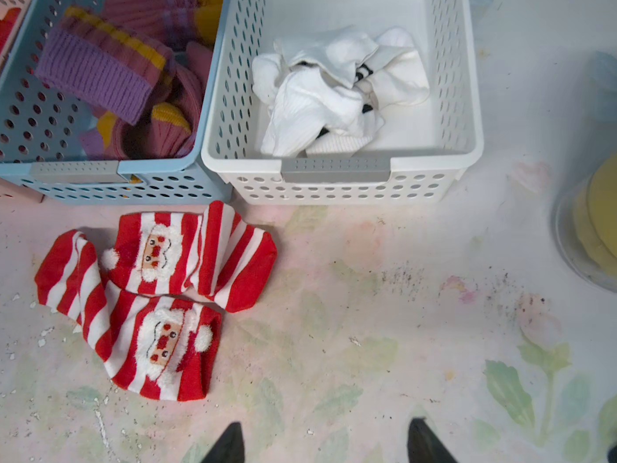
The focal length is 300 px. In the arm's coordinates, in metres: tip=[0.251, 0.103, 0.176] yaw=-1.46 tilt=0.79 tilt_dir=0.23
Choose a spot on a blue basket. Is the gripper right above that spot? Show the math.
Blue basket: pixel (74, 172)
Spot straight below the gripper: (343, 391)
Offset right in the image: about -0.212 m
Offset up in the image: about 0.159 m
Image right, in the arm's axes = (cos(yaw), sin(yaw)) = (cos(-1.46), sin(-1.46)) = (0.111, -0.994)
Image up, in the arm's axes = (-sin(yaw), cos(yaw)) = (0.994, 0.111)
Move = offset right * image right + offset up * image up = -0.212 * (0.111, -0.994) + 0.159 * (0.994, 0.111) = (0.135, 0.228) m
New position = tip + move = (0.251, 0.103) + (0.135, 0.228) = (0.386, 0.331) m
Length of the move = sqrt(0.135^2 + 0.228^2) = 0.265 m
Lined up (within 0.02 m)? 0.265 >= 0.02, so no
